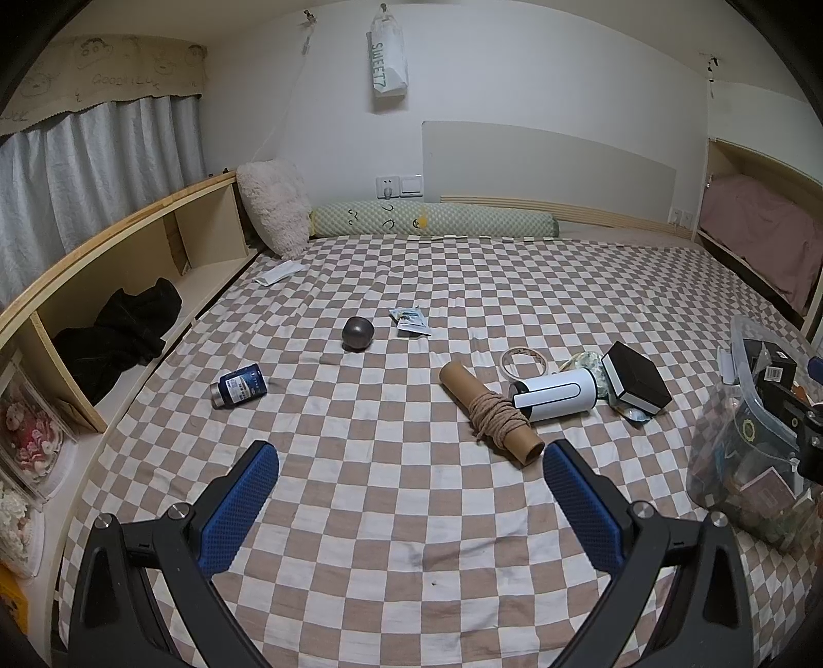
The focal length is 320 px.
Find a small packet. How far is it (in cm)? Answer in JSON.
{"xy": [412, 321], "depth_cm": 60.1}
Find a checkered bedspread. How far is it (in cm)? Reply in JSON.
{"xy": [398, 543], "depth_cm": 30.0}
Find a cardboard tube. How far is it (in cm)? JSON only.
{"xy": [524, 444], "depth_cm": 35.3}
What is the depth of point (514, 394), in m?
0.40
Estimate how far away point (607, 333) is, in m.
0.57
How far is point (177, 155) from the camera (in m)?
0.71
